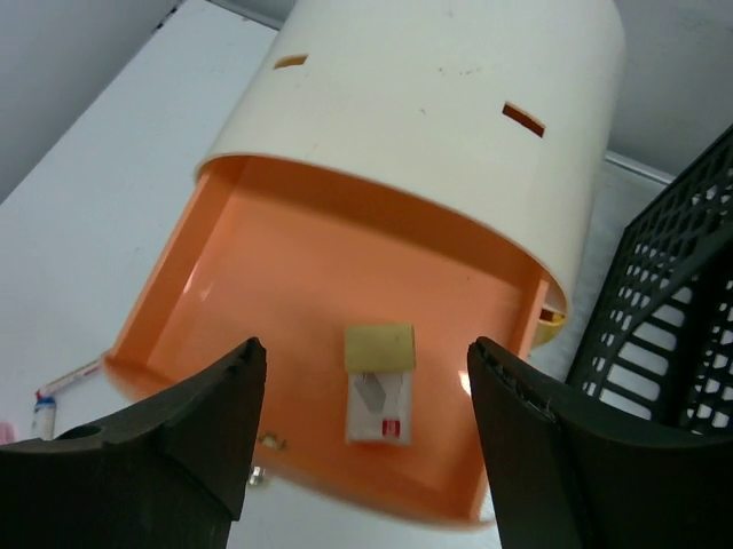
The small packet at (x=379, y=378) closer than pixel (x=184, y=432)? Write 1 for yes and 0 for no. 0
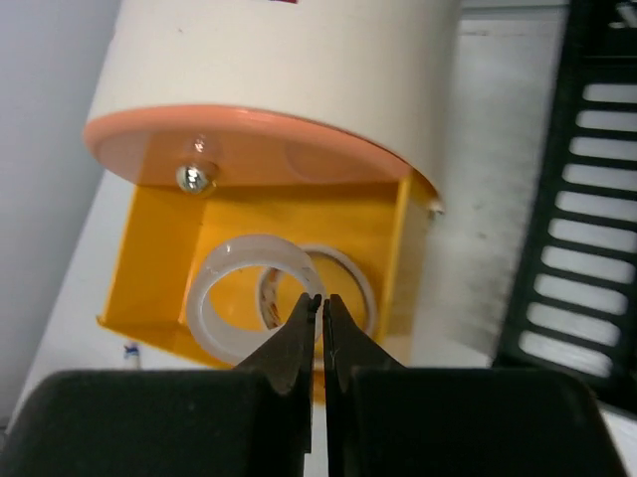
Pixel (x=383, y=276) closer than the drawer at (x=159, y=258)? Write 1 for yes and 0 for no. 1
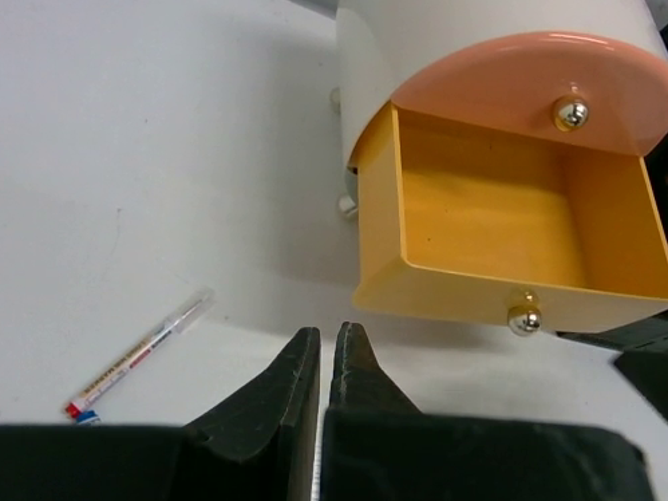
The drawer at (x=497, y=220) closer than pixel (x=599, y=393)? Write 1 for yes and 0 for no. 1
